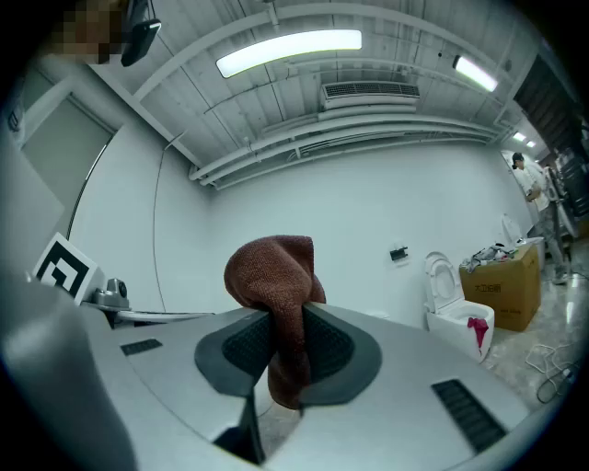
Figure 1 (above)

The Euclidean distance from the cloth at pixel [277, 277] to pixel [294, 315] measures 1 inch.
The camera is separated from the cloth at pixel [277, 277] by 4 inches.
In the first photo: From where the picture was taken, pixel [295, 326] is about 3 inches away.
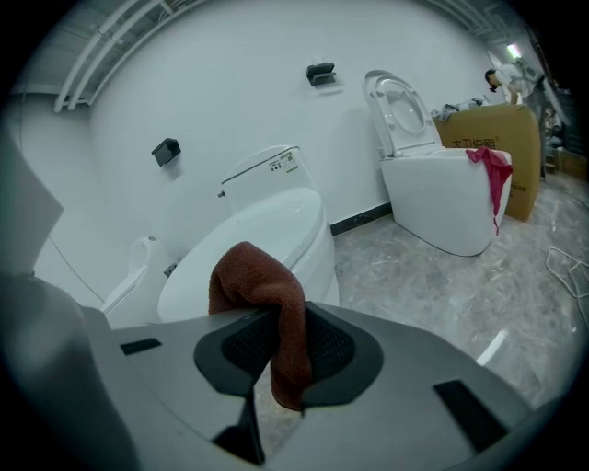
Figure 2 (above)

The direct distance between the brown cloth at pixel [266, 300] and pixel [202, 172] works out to 41 inches.
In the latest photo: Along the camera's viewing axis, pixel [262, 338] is 3 inches out.
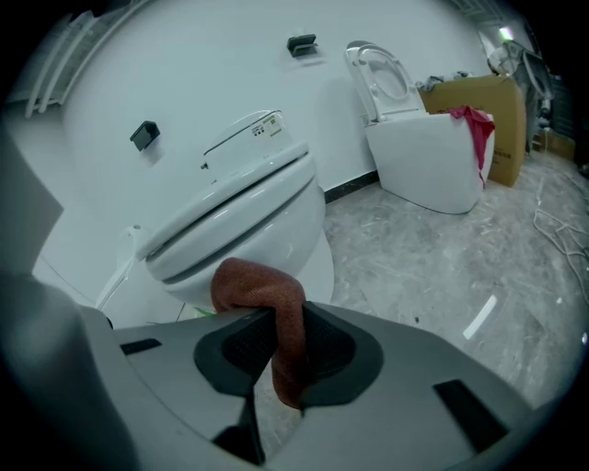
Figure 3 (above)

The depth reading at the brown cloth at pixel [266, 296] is 4 inches.
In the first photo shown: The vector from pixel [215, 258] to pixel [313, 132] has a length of 83 inches.
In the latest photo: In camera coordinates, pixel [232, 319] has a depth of 3 inches.
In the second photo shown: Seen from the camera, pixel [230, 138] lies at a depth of 29 inches.
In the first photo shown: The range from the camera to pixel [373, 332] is 2 inches.
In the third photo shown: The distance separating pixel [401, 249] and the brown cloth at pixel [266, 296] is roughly 22 inches.
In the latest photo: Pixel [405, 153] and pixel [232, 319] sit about 32 inches from each other.
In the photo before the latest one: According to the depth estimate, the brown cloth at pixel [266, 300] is 4 inches from the camera.
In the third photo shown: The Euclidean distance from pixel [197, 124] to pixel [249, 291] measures 41 inches.
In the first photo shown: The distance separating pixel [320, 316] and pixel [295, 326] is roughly 1 inch.
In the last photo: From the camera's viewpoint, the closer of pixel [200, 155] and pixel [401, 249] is pixel [401, 249].
